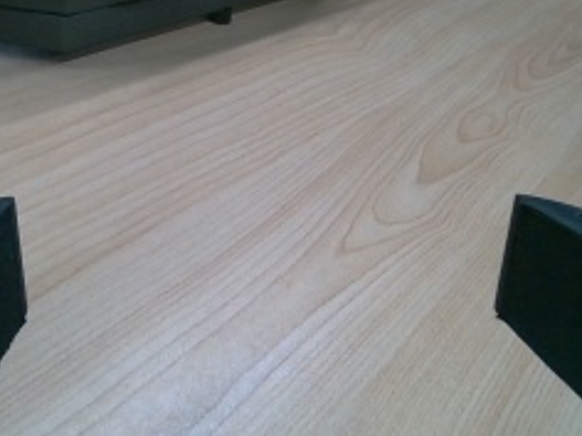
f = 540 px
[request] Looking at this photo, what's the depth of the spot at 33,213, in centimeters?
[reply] approx. 17.1 cm
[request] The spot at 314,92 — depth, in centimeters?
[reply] approx. 28.1 cm
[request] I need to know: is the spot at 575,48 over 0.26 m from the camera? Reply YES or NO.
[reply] YES
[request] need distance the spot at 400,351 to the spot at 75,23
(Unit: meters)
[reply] approx. 0.192 m
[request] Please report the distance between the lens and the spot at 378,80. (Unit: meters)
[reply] approx. 0.308 m
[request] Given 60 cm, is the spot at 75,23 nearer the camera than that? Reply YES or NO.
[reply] YES
